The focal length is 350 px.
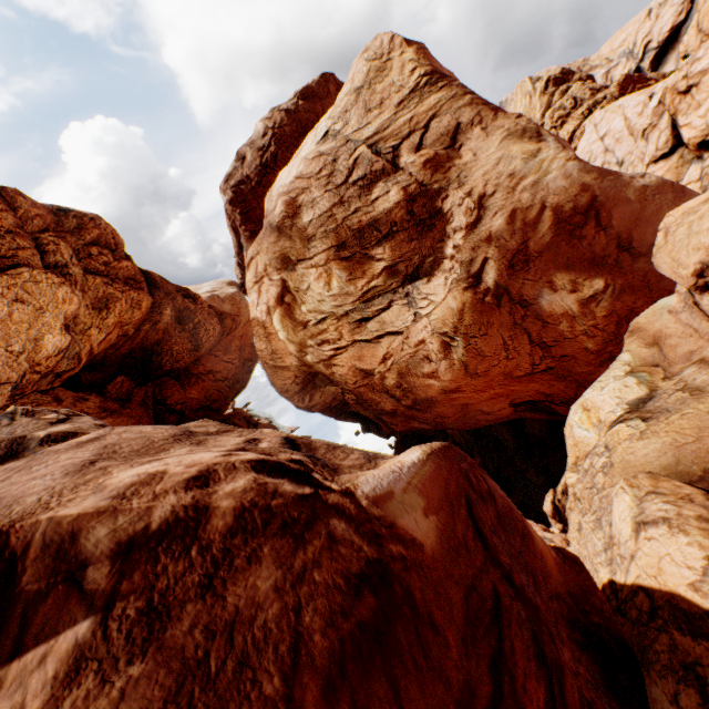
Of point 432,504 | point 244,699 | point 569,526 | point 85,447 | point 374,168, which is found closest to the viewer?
point 244,699

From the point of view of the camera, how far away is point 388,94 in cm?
2489

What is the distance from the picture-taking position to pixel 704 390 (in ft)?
32.3

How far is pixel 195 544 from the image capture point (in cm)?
340

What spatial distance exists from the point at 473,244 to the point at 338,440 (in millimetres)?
36998

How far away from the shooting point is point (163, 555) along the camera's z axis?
3299mm

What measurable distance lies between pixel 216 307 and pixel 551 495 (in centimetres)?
3690

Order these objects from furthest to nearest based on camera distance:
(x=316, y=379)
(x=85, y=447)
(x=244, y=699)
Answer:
(x=316, y=379), (x=85, y=447), (x=244, y=699)

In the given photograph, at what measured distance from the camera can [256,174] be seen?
4341cm

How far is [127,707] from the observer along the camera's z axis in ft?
8.09

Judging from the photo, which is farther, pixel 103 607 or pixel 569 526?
pixel 569 526

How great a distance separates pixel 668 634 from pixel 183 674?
8265 mm

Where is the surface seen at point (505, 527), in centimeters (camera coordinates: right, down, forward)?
(259, 296, 606)

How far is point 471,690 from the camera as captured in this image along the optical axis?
345cm

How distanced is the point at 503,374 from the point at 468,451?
20526 mm

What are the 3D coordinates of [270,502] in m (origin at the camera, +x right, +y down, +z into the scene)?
(-0.91, 1.60, 3.84)

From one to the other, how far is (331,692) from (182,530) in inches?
75.4

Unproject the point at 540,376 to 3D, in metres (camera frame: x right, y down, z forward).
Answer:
(9.99, 1.16, 19.08)

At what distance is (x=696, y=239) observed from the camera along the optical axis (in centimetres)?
939

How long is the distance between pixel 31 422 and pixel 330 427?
4732 centimetres

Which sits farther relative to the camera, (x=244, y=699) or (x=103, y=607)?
(x=103, y=607)

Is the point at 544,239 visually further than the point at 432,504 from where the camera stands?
Yes

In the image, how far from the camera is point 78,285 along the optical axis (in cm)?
2562
